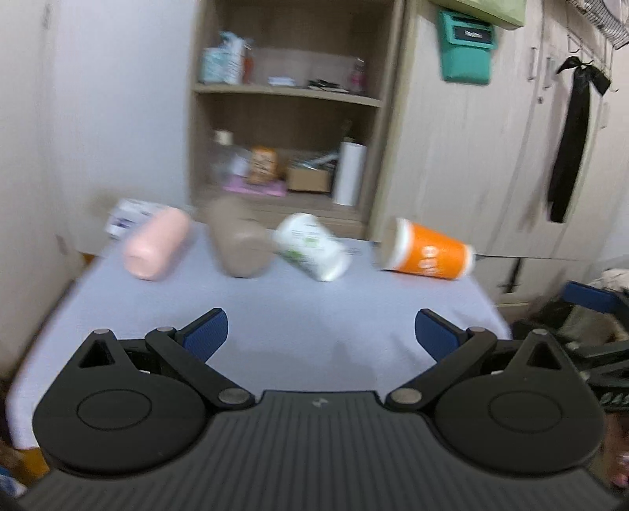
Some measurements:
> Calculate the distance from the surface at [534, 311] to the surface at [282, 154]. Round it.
~124 cm
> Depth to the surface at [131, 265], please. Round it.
~31 cm
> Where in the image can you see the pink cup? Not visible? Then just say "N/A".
[157, 249]
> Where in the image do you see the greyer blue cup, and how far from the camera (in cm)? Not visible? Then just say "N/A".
N/A
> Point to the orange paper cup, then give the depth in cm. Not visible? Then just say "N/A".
[427, 252], 39 cm
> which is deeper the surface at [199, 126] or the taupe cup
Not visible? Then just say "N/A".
the surface at [199, 126]
